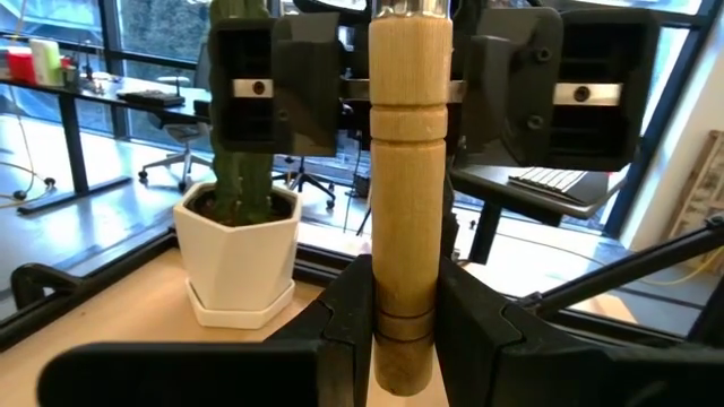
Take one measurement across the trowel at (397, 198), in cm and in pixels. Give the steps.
True size: about 1.7 cm
Endpoints: (370, 198), (442, 198)
Apparent size = 442 - 370 = 72 px
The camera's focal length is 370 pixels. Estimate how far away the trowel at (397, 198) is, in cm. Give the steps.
Depth = focal length * true size / apparent size = 370 * 1.7 / 72 = 8.7 cm
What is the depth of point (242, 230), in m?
0.36
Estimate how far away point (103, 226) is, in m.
2.19
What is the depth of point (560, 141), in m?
0.15
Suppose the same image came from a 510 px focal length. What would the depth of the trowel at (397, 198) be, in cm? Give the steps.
Depth = focal length * true size / apparent size = 510 * 1.7 / 72 = 12.0 cm
